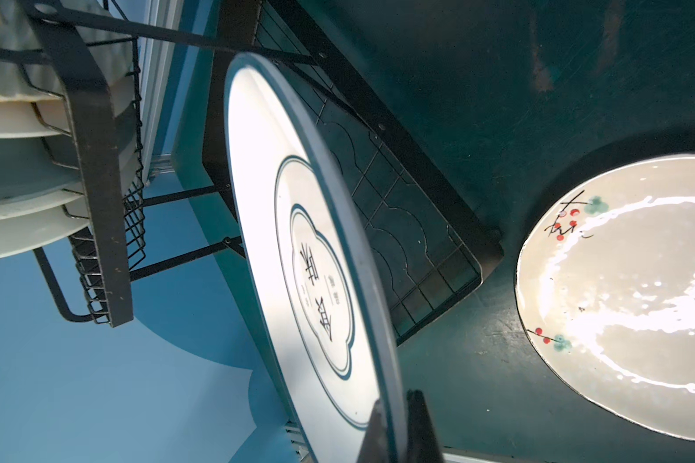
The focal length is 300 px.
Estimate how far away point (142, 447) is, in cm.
62.0
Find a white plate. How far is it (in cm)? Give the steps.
Position in the image: (663, 270)
Edges: (662, 157), (662, 432)
Apparent span = 432 - 157 = 275 px
Actual span ≈ 19.3 cm
Depth = focal length * actual span / apparent span = 300 * 19.3 / 275 = 21.1 cm
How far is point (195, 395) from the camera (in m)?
0.701
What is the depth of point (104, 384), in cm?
61.0
